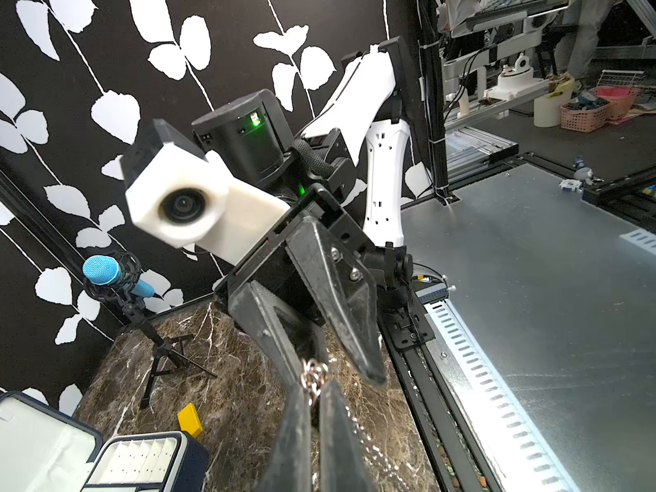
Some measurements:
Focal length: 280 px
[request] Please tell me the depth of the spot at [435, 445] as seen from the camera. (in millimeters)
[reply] 382 millimeters.
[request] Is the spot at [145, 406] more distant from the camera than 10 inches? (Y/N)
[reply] Y.
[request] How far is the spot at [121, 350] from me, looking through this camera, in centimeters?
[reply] 72.5 centimeters.
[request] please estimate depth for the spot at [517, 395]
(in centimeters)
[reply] 39.7 centimeters.
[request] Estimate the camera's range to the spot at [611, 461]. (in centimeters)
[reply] 32.7 centimeters.
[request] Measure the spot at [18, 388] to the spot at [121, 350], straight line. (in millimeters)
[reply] 201 millimeters.
